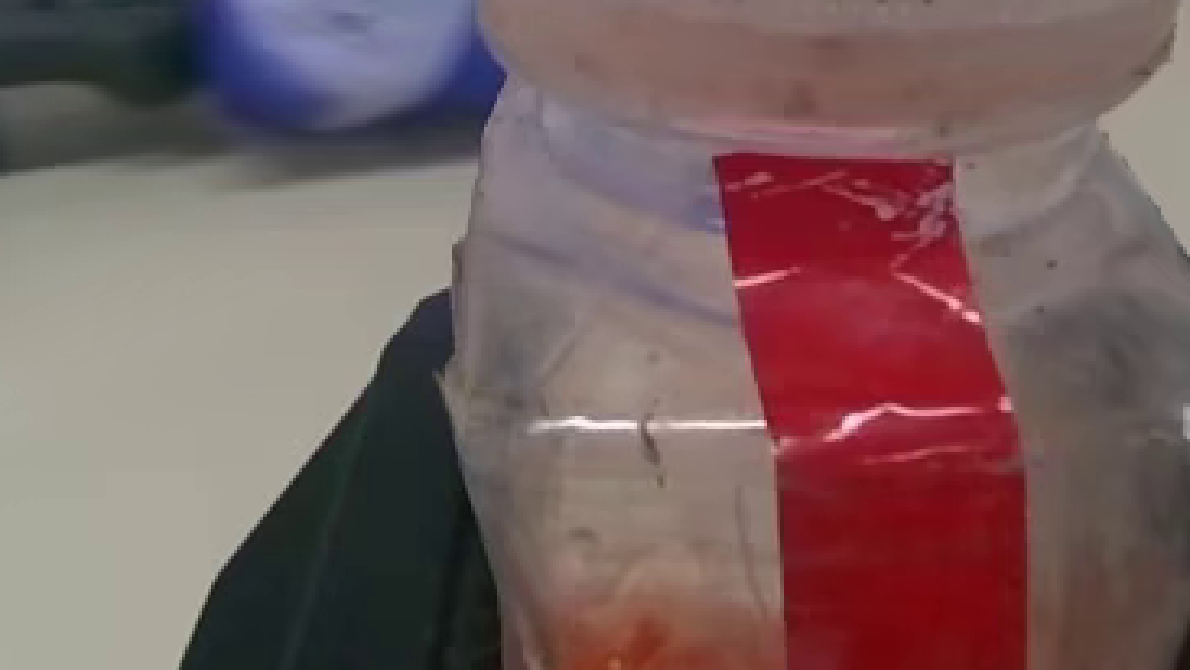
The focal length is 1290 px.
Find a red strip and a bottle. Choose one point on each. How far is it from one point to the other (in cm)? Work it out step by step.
Red strip: at (899, 469), depth ≈ 5.7 cm
Bottle: at (850, 391), depth ≈ 5.9 cm
Gap in the image plane ≈ 0.4 cm
Depth gap = 5.9 - 5.7 = 0.2 cm
Straight-line distance = √(gap in the image plane² + depth gap²) = √(0.4² + 0.2²) = 0.4 cm
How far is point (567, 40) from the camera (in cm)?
6.4
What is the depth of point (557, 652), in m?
0.064
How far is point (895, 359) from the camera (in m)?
0.060
